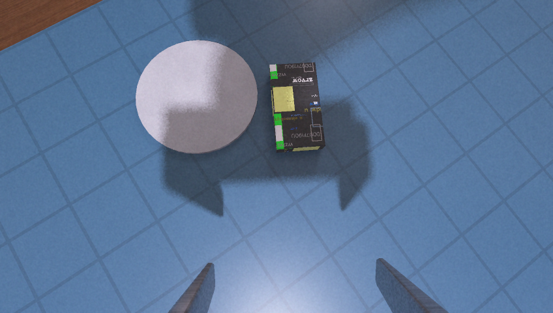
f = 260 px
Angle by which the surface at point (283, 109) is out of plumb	90 deg
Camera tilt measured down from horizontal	79 deg
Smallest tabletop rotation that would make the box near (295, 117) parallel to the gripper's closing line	87 deg
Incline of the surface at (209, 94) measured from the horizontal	0 deg
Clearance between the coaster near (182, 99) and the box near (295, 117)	1.1 cm
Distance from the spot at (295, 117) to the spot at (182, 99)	9.0 cm
